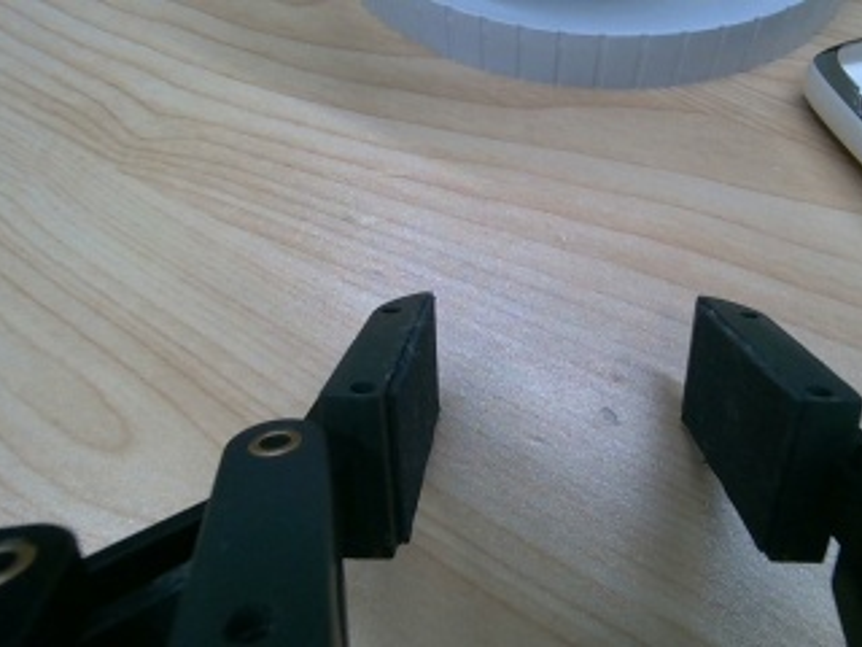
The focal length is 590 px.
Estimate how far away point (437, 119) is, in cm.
14.7
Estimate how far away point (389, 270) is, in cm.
12.4
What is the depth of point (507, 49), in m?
0.149
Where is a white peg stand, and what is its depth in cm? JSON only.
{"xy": [585, 44], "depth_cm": 14.3}
